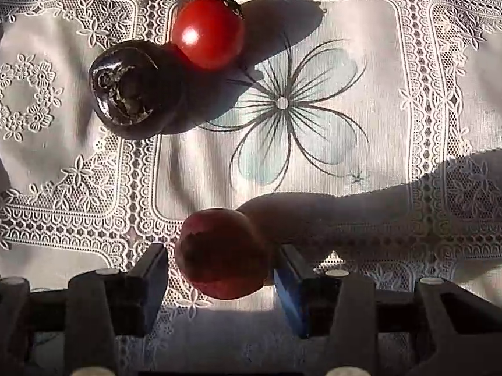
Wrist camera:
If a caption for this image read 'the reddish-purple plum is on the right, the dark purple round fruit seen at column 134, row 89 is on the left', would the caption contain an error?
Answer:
no
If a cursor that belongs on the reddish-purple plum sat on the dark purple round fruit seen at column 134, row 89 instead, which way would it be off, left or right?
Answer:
left
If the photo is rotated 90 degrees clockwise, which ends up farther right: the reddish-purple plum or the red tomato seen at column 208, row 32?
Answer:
the red tomato
